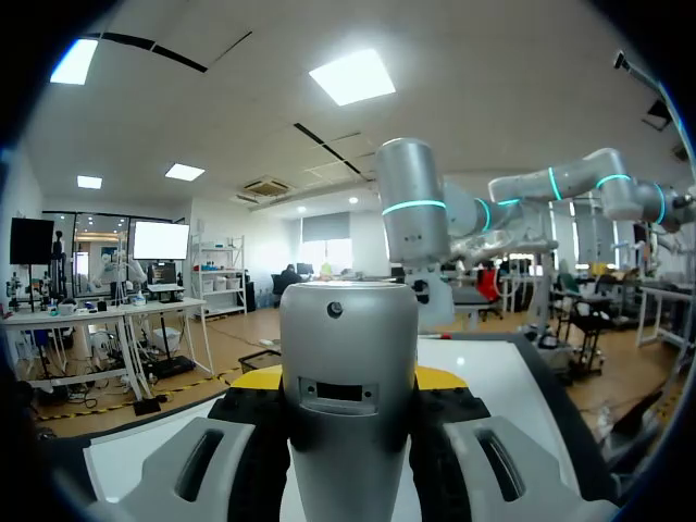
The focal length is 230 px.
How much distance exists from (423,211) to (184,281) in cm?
527.3

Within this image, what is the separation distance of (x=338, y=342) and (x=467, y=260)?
1.767 meters

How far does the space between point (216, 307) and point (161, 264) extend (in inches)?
117.23

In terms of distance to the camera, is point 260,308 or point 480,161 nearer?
point 480,161

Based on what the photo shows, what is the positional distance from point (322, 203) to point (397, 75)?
380.5 cm

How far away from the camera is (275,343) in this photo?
2890 mm

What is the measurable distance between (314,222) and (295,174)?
2.143m

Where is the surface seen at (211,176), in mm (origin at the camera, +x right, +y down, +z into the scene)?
(-2442, -1590, 3201)

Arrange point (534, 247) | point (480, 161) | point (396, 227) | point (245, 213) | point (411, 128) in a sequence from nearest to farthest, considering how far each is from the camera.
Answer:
point (396, 227), point (534, 247), point (411, 128), point (480, 161), point (245, 213)

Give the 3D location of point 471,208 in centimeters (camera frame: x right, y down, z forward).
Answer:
(20.8, -10.6, 35.8)

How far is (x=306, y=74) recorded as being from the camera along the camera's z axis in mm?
1430

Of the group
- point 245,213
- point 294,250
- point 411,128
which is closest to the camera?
point 411,128

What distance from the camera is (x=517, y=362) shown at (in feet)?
1.464

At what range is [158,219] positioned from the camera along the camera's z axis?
3.912 m

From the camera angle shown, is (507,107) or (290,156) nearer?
(507,107)

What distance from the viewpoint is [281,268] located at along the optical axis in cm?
587.7

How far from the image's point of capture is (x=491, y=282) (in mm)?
3475

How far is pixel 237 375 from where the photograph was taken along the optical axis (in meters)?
1.836

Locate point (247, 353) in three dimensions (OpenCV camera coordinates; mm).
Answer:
(-1267, 1023, 2425)

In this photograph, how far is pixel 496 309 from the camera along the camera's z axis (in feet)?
13.591

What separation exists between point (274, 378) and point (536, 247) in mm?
2159

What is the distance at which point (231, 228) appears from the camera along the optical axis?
4764 millimetres

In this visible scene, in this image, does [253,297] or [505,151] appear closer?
[505,151]
